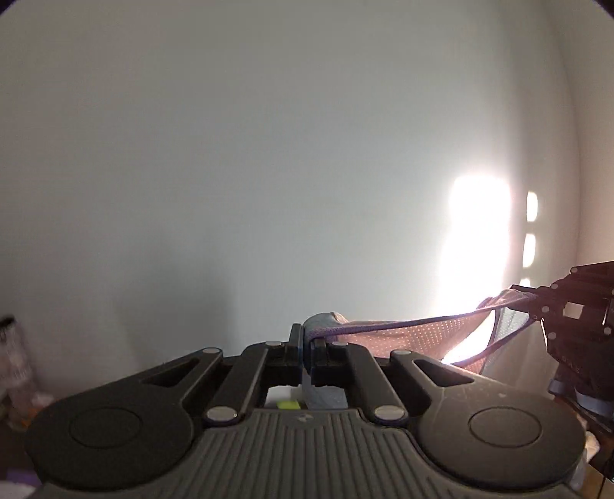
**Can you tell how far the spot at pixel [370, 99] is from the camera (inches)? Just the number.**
20.3

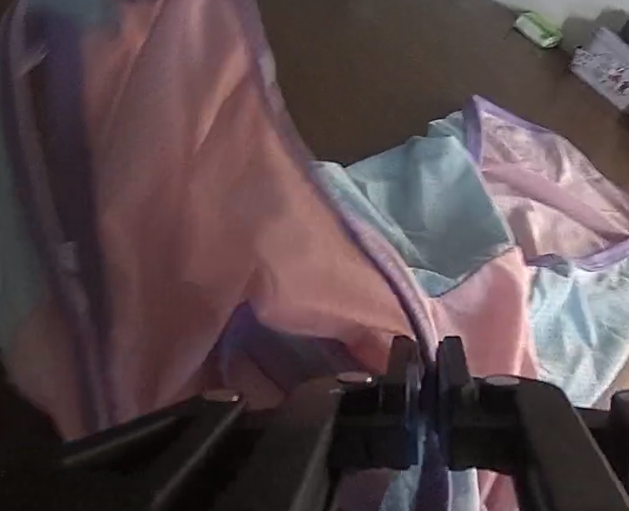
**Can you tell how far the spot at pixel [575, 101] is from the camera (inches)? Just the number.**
22.2

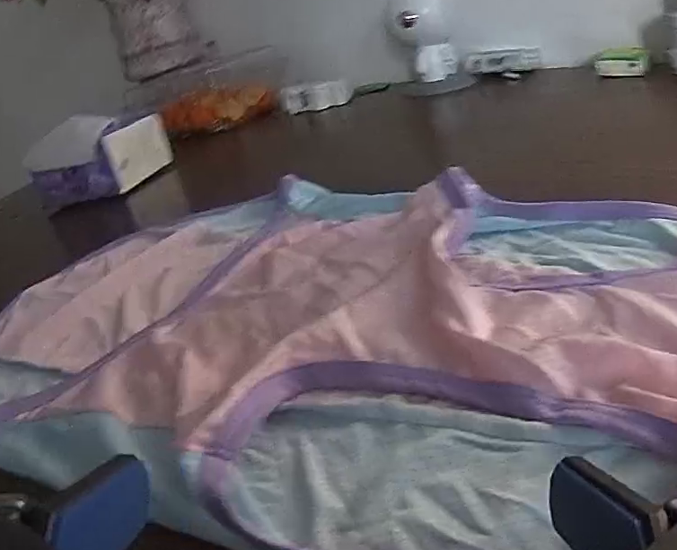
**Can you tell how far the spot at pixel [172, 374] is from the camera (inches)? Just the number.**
10.9

